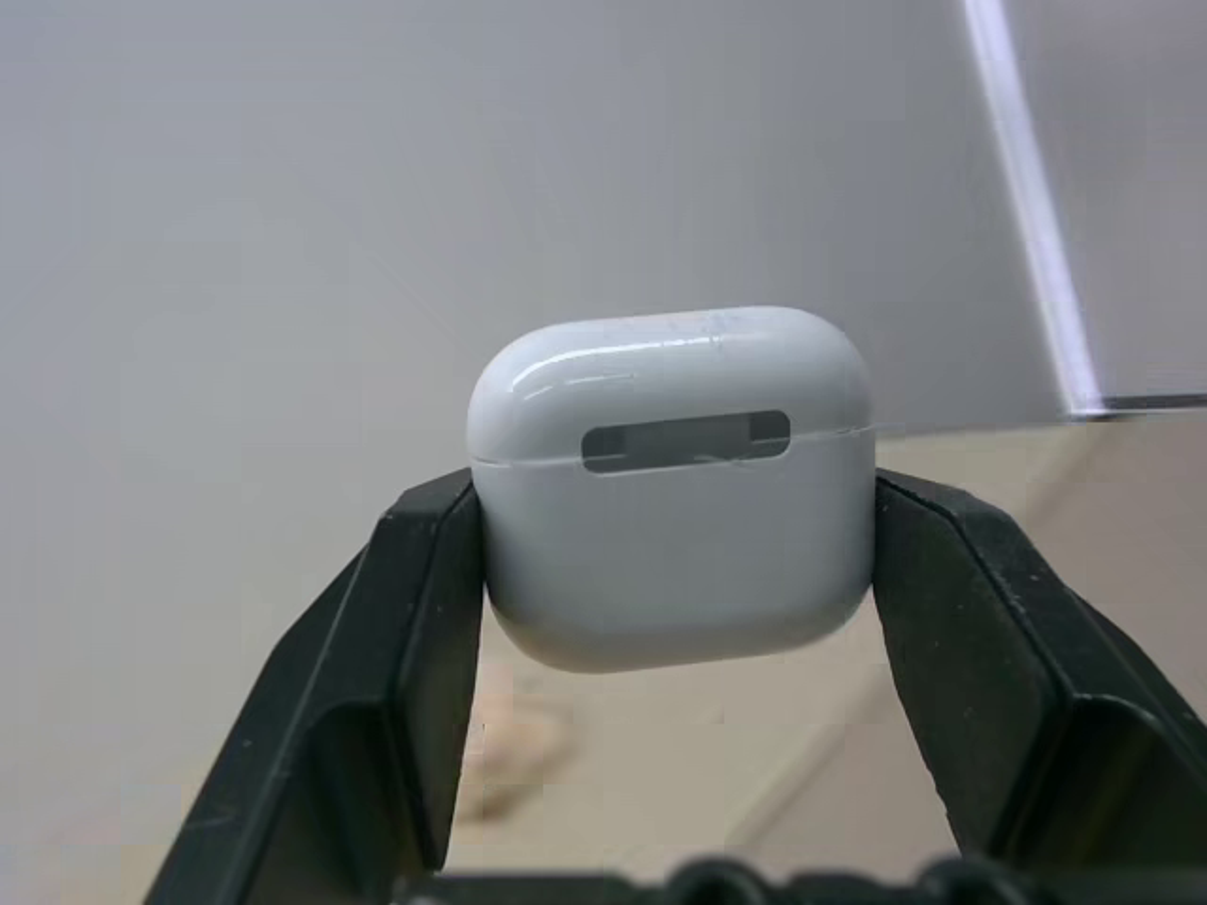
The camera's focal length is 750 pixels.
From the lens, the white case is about 86 mm away.
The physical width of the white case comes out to 47 mm.
